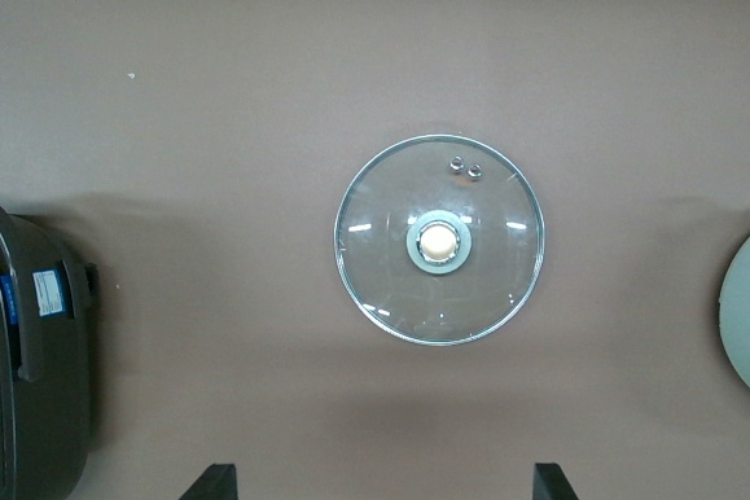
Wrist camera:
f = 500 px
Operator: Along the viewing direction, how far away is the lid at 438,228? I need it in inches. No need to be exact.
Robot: 22 in
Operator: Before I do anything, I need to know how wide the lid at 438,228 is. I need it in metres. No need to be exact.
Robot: 0.24 m
